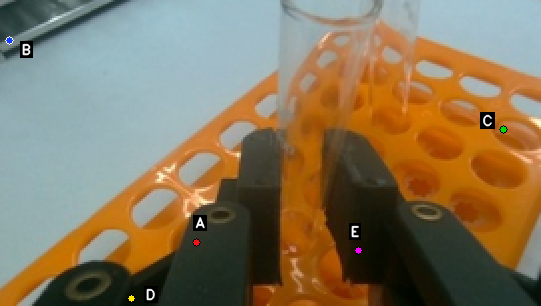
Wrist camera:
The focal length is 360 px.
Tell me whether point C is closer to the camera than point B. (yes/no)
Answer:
Yes.
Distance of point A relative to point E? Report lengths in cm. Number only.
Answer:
4
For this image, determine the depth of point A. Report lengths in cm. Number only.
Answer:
7
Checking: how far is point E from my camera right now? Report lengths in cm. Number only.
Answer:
8
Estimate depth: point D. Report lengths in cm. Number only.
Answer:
6
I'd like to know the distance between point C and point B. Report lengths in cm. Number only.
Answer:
34
